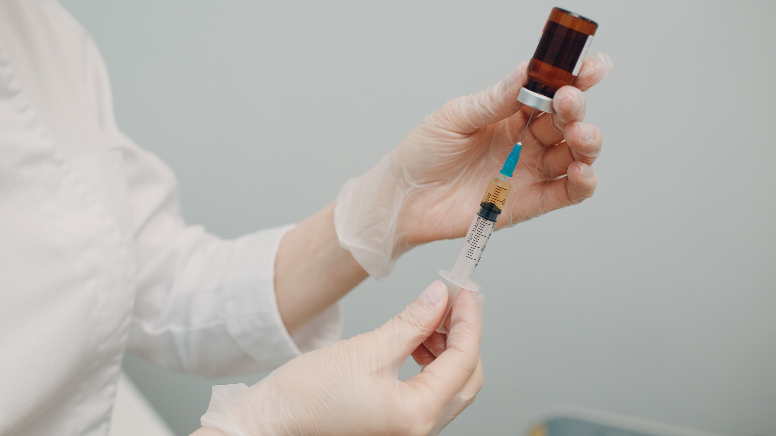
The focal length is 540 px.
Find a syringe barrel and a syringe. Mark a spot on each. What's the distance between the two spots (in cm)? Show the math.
Syringe barrel: at (472, 247), depth ≈ 26.7 cm
Syringe: at (480, 232), depth ≈ 26.4 cm
Offset in the image plane ≈ 0.9 cm
Depth offset = 26.7 - 26.4 = 0.3 cm
Distance = √(offset in the image plane² + depth offset²) = √(0.9² + 0.3²) = 0.9 cm
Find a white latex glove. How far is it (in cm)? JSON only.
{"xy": [467, 167], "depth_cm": 29.5}
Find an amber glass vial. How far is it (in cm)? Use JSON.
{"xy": [557, 57], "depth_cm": 22.2}
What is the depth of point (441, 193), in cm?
29.7
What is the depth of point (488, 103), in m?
0.252
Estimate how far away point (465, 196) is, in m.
0.293
